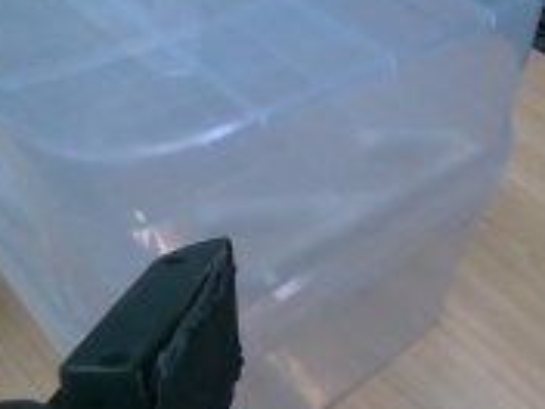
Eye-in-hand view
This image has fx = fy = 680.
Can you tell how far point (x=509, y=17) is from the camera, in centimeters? 19.4 cm
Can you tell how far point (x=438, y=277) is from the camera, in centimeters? 28.9 cm
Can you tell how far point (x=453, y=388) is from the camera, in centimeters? 30.3 cm
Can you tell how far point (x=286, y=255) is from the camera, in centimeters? 19.9 cm
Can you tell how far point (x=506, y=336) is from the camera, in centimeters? 32.3 cm
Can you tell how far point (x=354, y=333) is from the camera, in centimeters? 26.3 cm
